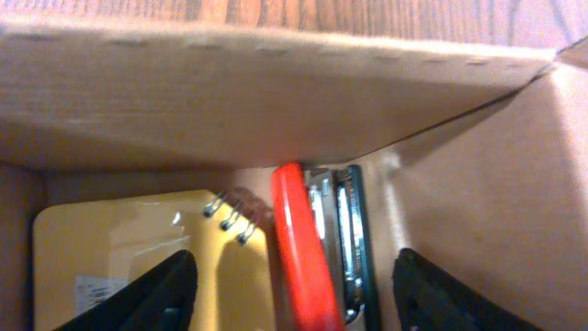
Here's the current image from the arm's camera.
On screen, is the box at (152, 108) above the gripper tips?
yes
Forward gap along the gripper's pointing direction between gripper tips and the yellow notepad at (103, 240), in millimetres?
13 mm
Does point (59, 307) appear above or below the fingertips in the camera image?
below
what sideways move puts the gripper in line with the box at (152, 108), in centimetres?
3.1 cm left
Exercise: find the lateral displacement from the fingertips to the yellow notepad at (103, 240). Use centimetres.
6.8 cm left
